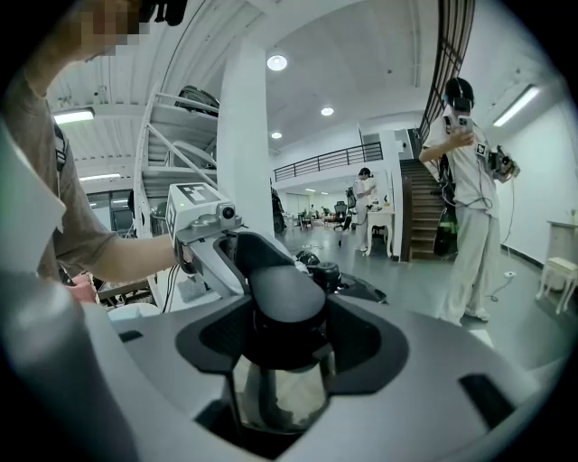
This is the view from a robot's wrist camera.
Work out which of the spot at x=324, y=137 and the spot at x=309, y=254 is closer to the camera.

spot at x=309, y=254

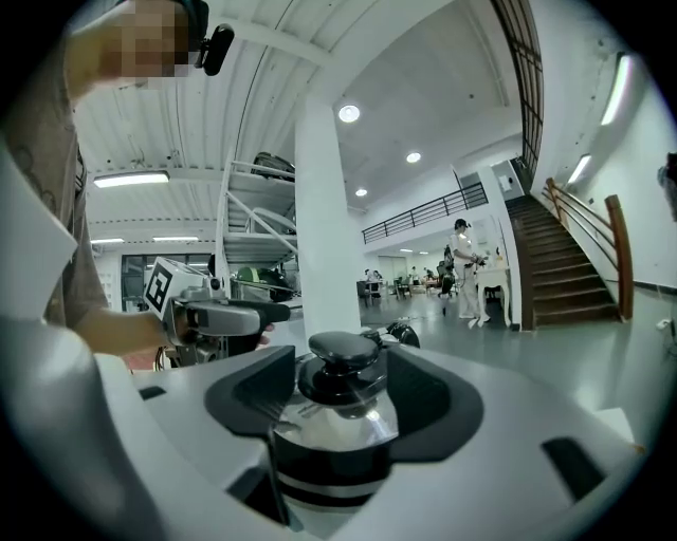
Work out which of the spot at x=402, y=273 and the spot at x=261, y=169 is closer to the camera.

spot at x=261, y=169

